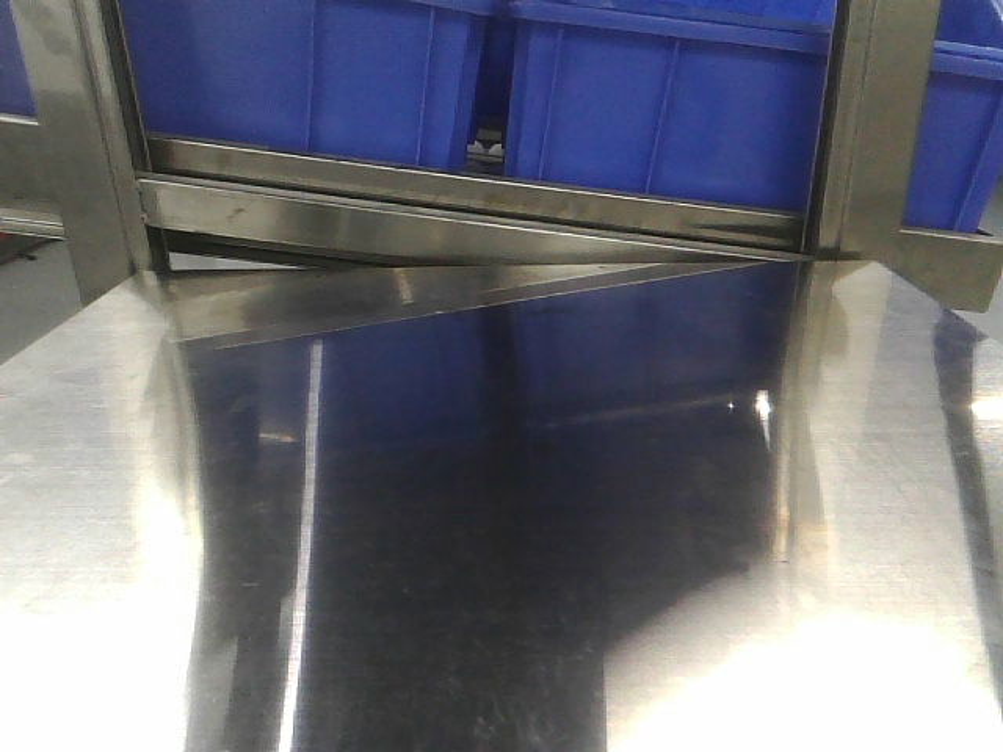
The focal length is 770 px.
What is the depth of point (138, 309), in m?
0.67
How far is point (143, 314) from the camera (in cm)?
67.2
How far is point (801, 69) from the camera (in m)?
0.68
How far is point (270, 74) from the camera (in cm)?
68.2
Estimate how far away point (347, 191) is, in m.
0.68
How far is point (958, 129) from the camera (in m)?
0.70
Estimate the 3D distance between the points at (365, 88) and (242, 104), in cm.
11.3
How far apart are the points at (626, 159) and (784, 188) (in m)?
0.15
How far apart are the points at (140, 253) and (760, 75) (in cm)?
56.0
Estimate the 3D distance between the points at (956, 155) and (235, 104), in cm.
65.6
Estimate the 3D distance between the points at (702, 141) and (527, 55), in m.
0.17
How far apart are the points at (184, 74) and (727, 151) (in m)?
0.49
